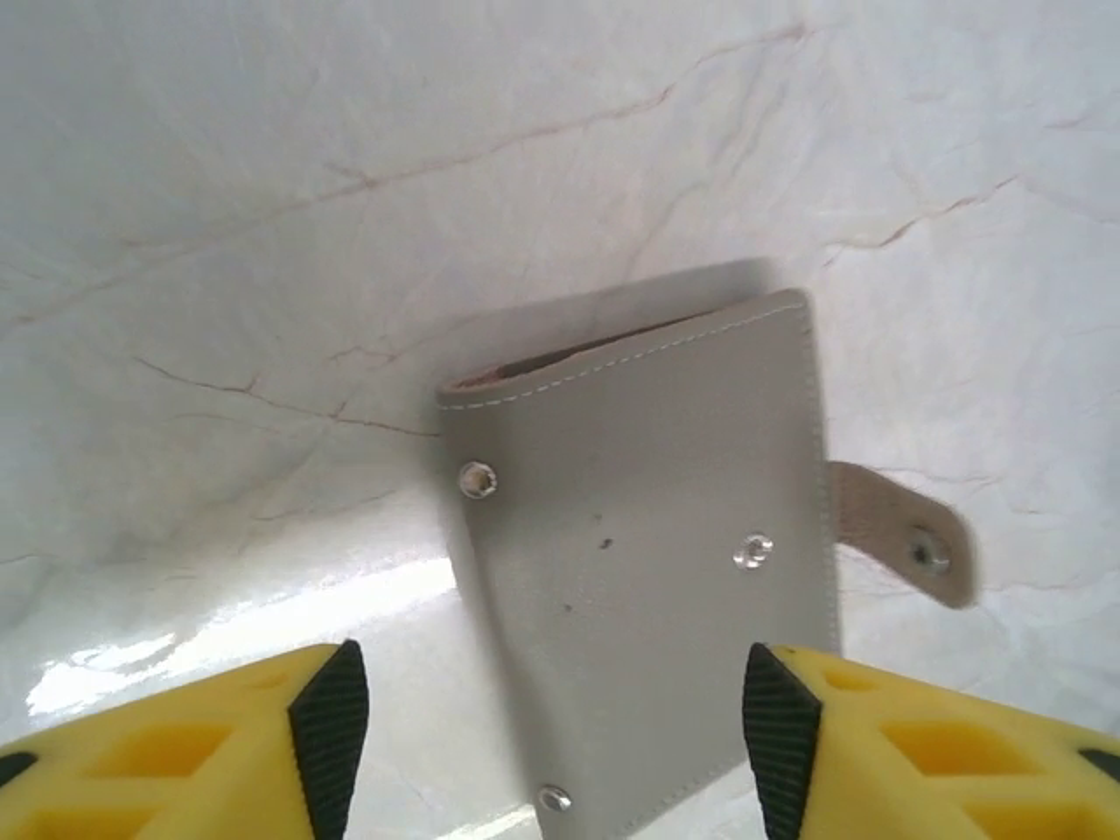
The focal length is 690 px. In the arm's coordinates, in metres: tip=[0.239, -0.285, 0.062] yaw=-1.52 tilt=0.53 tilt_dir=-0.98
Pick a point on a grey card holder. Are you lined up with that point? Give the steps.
Grey card holder: at (658, 508)
Spot straight below the gripper: (446, 564)
Gap right in the image ≈ 0.038 m
Gap up in the image ≈ 0.010 m
Image right, in the arm's axes = (cos(yaw), sin(yaw)) = (cos(-1.52), sin(-1.52)) = (0.051, -0.999)
Image up, in the arm's axes = (-sin(yaw), cos(yaw)) = (0.999, 0.051)
Move = gap right × image right + gap up × image up = 0.038 × (0.051, -0.999) + 0.010 × (0.999, 0.051) = (0.012, -0.037) m
New position = tip + move = (0.239, -0.285) + (0.012, -0.037) = (0.251, -0.322) m
Distance to move = √(0.012² + (-0.037)²) = 0.039 m
Lined up (within 0.02 m)? 0.039 ≥ 0.02, so no
